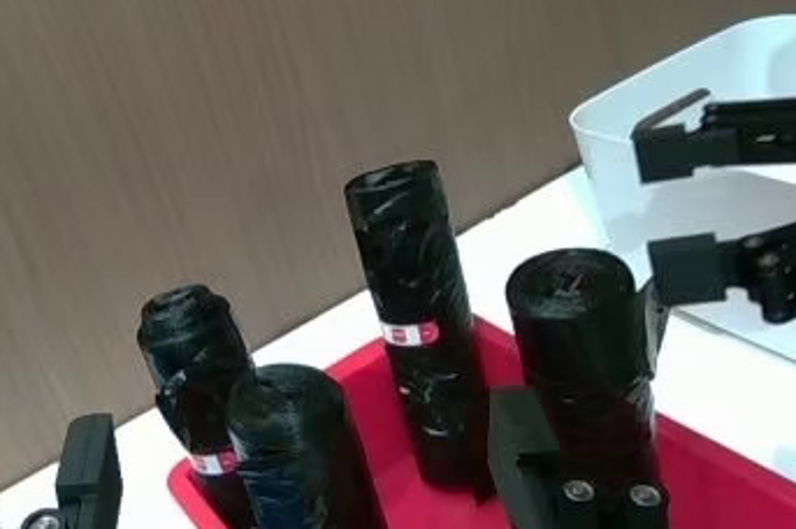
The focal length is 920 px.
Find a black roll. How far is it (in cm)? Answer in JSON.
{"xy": [295, 439], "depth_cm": 28.9}
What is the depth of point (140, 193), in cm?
57.9
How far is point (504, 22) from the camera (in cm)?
68.4
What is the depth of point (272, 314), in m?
0.640
